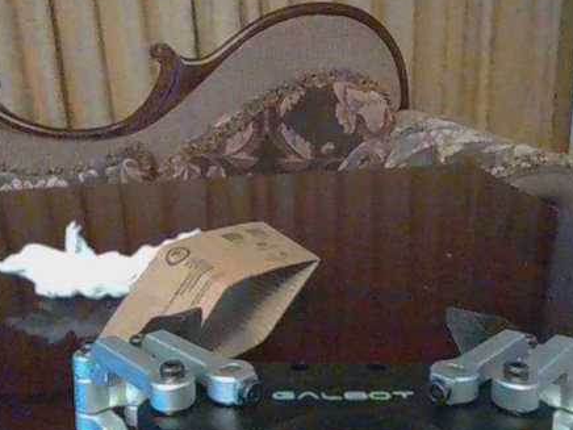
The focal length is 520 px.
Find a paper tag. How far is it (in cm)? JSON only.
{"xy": [241, 274], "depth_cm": 24.4}
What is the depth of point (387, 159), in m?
1.154
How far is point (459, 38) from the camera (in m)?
2.285
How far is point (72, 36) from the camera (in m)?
2.078
